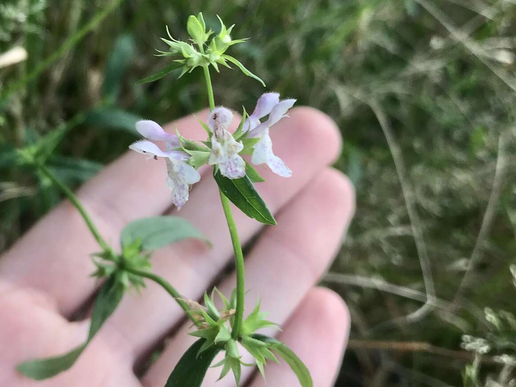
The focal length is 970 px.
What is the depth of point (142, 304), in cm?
31.2
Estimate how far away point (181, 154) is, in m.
0.21
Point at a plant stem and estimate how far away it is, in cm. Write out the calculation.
Pixel: (233, 225)
Edges: (205, 64), (238, 332)
Apparent span = sqrt((238 - 205)^2 + (332 - 64)^2) = 270 px
True span: about 5.9 cm
Distance = focal length * true span / apparent span = 970 * 5.9 / 270 = 21.2 cm
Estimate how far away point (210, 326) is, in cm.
22.0
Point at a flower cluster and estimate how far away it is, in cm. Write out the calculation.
Pixel: (217, 145)
Edges: (131, 149), (294, 103)
Apparent span = sqrt((294 - 131)^2 + (149 - 103)^2) = 169 px
True span: about 3.6 cm
Distance = focal length * true span / apparent span = 970 * 3.6 / 169 = 20.7 cm
